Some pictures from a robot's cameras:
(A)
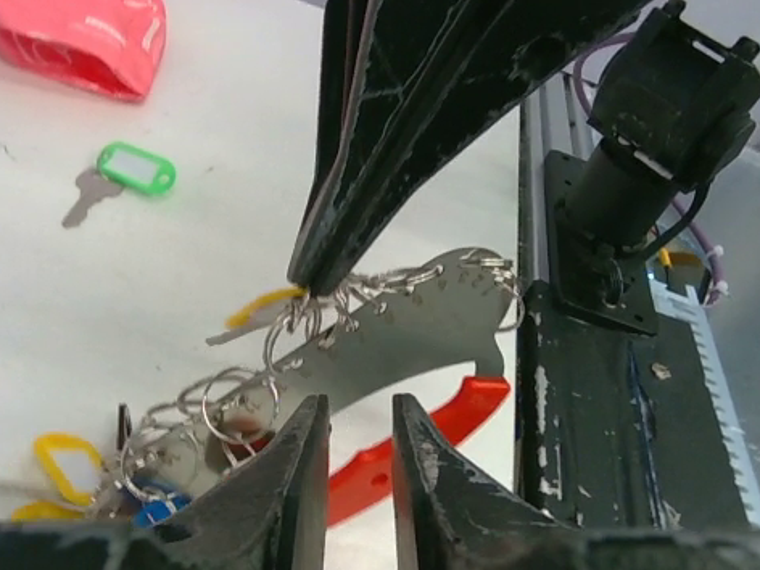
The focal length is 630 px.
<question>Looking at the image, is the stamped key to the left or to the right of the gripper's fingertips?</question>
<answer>left</answer>
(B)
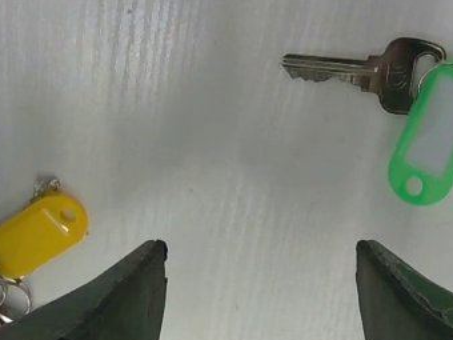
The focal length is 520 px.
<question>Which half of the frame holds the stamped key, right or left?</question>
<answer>right</answer>
